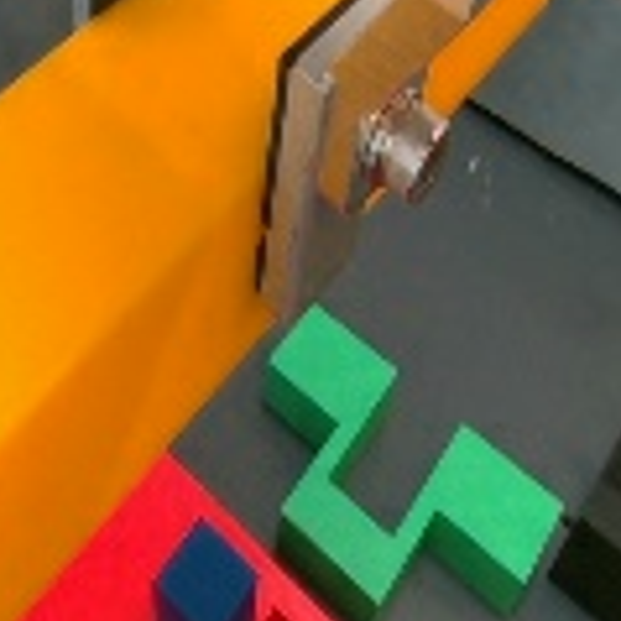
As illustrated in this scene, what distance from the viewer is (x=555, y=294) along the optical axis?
0.571 metres

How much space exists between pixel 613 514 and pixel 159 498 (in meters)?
0.253

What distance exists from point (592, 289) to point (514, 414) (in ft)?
0.341

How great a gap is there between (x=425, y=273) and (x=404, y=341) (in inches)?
1.92

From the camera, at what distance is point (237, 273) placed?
0.145m

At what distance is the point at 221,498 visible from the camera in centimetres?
46.1

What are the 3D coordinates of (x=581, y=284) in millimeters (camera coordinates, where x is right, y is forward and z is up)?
(174, 578, 12)

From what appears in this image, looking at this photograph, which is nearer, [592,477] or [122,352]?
[122,352]

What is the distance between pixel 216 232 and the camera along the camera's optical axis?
5.29 inches

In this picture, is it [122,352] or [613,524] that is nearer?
[122,352]

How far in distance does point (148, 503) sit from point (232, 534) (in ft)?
0.139

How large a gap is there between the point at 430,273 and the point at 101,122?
44.3 cm

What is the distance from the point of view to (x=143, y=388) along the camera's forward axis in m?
0.134

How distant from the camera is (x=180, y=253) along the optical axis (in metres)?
0.129

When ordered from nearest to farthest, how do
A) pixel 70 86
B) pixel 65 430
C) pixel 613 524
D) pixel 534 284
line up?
pixel 65 430 < pixel 70 86 < pixel 613 524 < pixel 534 284

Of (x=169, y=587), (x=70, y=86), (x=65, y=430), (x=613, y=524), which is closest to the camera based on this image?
(x=65, y=430)

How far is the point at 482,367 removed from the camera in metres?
0.531

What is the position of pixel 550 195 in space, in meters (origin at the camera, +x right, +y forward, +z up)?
(0.165, 0.618, 0.060)

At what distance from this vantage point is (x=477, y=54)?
8.06 inches

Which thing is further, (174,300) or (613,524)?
(613,524)

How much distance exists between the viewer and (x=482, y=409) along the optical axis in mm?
516

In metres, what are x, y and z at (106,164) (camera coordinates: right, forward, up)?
(-0.034, 0.134, 0.018)

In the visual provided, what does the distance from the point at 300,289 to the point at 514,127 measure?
20.87 inches
